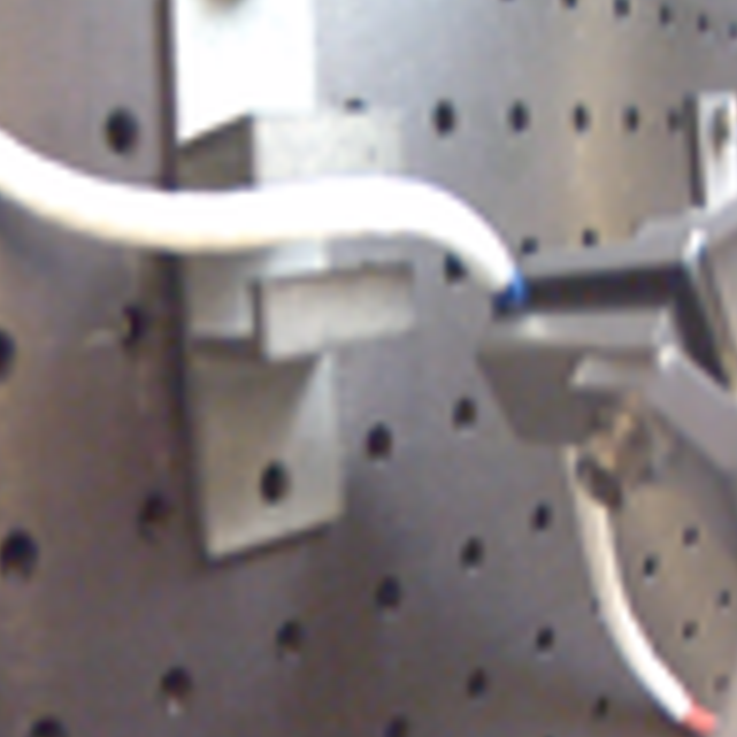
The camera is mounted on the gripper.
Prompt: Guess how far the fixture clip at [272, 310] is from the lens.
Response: 112mm

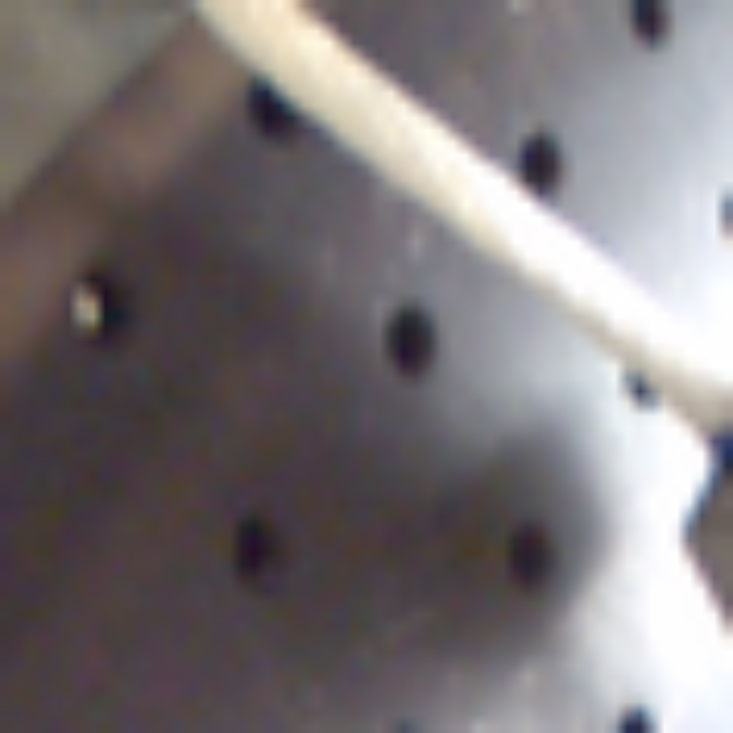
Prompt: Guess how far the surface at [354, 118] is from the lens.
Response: 120mm

